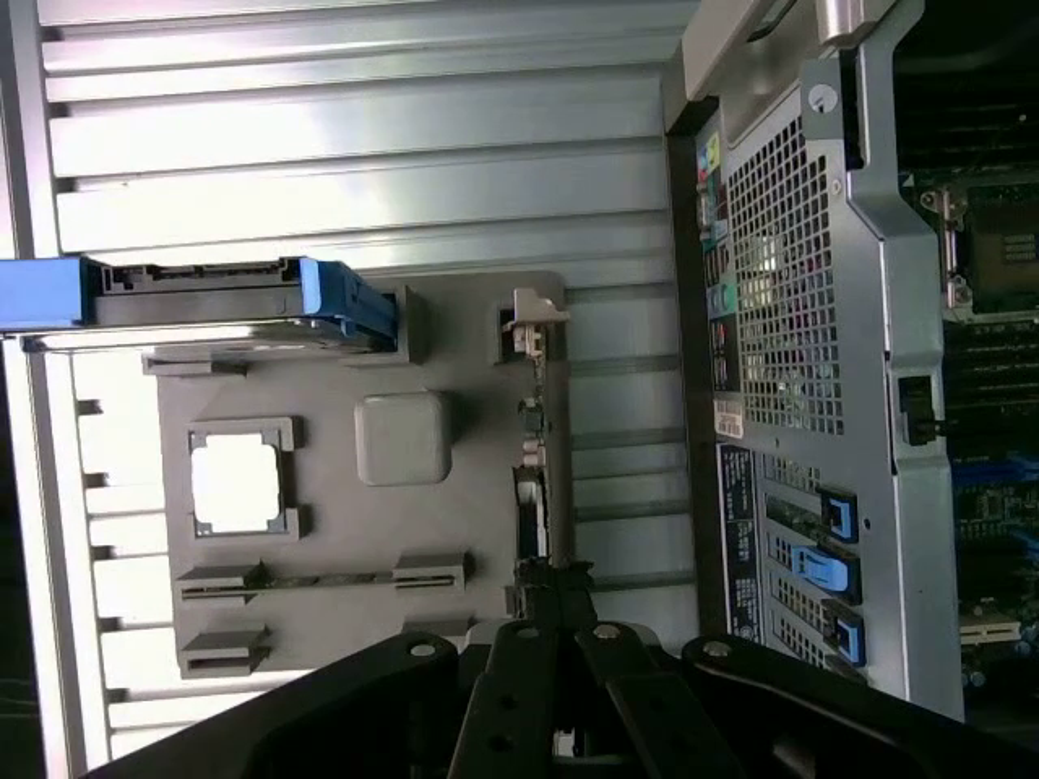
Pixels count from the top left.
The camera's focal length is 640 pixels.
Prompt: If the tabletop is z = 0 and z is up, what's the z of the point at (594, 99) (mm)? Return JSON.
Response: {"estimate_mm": 0}

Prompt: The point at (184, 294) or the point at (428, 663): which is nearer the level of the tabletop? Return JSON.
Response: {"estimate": "point at (184, 294)"}

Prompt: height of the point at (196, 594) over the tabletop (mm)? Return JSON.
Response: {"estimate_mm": 28}

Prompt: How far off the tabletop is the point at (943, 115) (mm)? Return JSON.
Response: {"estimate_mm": 19}

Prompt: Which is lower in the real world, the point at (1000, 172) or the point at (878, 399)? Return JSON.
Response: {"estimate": "point at (1000, 172)"}

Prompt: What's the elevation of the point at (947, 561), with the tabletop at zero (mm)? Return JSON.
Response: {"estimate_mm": 166}

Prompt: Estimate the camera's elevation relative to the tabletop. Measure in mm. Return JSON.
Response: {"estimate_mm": 346}

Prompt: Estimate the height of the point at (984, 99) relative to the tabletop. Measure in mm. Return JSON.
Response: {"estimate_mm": 18}

